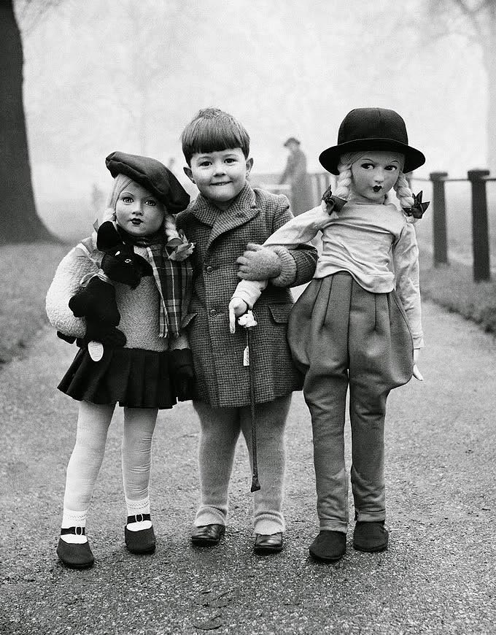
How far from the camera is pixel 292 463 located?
13.2 feet

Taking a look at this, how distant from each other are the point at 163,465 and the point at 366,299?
4.91 ft

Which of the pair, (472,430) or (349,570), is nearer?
(349,570)

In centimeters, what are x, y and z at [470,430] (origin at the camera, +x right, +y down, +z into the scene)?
(107, 55, 432)

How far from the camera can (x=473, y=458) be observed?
393 centimetres

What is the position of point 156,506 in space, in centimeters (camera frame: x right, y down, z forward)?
(-36, 75, 355)

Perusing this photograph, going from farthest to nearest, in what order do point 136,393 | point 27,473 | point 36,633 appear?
point 27,473 → point 136,393 → point 36,633

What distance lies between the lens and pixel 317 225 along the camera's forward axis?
3.09m

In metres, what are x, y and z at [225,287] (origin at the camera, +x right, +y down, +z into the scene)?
(-0.08, -0.10, 3.10)

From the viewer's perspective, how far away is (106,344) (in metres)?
3.04

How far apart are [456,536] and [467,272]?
6.64m

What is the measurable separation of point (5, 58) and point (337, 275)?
13.5 metres

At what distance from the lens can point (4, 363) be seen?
6227 mm

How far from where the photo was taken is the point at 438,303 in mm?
8039

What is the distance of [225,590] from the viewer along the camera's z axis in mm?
2740

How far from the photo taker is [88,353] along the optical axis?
3055mm

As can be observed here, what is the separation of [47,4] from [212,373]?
52.3ft

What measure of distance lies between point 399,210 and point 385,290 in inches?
11.9

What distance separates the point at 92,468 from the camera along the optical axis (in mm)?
3111

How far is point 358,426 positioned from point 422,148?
48.4m

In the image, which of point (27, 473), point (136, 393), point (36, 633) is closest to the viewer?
point (36, 633)

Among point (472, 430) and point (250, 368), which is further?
point (472, 430)

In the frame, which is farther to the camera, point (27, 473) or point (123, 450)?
point (27, 473)
